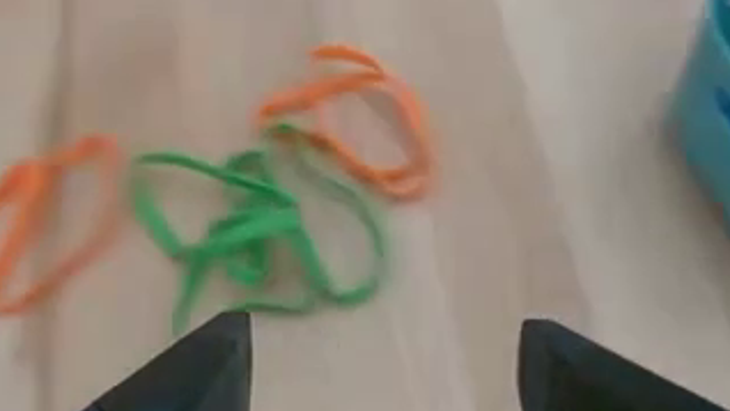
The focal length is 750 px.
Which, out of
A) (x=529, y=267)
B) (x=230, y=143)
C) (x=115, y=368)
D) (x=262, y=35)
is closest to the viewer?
(x=115, y=368)

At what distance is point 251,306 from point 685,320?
15.1cm

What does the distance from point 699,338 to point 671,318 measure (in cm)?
1.1

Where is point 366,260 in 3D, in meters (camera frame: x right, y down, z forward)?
(0.000, 0.020, 0.270)

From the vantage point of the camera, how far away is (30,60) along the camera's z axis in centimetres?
30.9

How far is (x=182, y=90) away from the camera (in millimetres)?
304

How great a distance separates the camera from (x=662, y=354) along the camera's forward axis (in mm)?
258

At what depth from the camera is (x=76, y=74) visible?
0.31m

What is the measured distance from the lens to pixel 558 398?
0.303ft

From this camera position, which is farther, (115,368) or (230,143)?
(230,143)

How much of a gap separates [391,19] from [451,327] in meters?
0.14

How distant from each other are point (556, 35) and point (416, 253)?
4.79 inches

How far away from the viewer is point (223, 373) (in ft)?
0.27

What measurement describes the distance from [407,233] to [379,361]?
50 mm

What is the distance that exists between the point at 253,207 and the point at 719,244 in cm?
17.0

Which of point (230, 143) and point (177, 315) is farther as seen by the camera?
point (230, 143)

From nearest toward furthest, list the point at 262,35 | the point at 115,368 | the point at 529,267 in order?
the point at 115,368 < the point at 529,267 < the point at 262,35

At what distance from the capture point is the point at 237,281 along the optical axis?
26.4 centimetres

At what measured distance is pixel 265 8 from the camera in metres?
0.33

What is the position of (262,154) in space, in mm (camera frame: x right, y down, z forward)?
(-40, -19, 285)

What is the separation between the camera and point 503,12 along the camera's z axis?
1.083 feet

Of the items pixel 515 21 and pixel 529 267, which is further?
pixel 515 21

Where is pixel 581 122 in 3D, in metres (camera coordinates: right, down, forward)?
(0.086, -0.033, 0.303)
